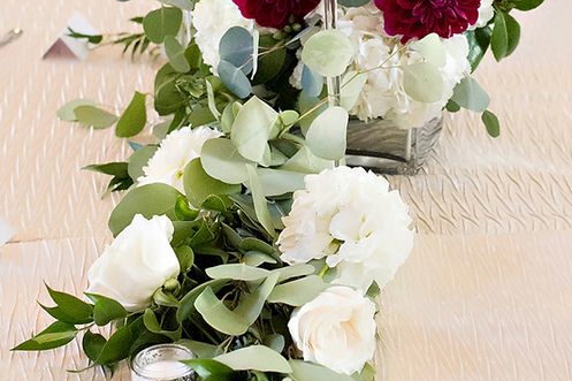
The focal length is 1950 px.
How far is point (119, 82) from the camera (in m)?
1.967
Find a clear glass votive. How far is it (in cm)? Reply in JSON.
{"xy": [162, 379], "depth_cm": 134.0}
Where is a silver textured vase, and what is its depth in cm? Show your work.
Pixel: (390, 145)
Endpoints: (348, 146), (436, 143)
Size in the image = sqrt((436 - 348)^2 + (146 - 143)^2) = 88 px
True size: about 7.9 cm
Distance from the camera = focal length * true size / size in the image = 1950 * 7.9 / 88 = 175.1 cm
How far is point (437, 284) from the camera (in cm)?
157.9
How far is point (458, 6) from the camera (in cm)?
155.7
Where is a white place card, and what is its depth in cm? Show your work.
Pixel: (69, 42)
Endpoints: (52, 59), (88, 20)
Size in the image = sqrt((88 - 52)^2 + (59 - 20)^2) = 53 px
True size: about 5.5 cm
Distance from the camera = focal length * true size / size in the image = 1950 * 5.5 / 53 = 202.4 cm
